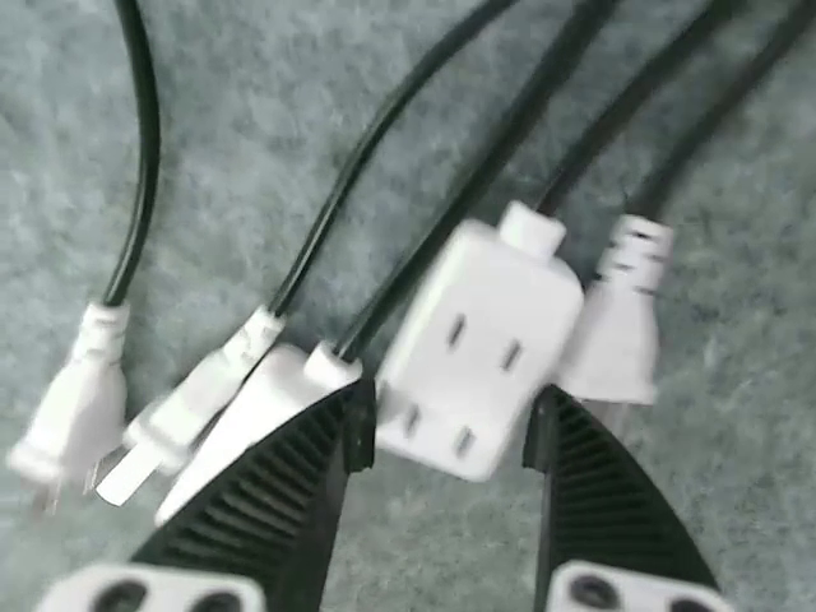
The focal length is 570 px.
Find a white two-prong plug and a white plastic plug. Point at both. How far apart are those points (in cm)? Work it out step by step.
White two-prong plug: pixel (78, 423), depth ≈ 12.5 cm
White plastic plug: pixel (494, 311), depth ≈ 11.2 cm
Difference across the image ≈ 9.2 cm
Depth difference = 12.5 - 11.2 = 1.3 cm
Total distance = sqrt(difference across the image^2 + depth difference^2) = sqrt(9.2^2 + 1.3^2) = 9.3 cm
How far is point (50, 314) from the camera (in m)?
0.135
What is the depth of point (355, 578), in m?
0.163
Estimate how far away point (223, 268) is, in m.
0.130
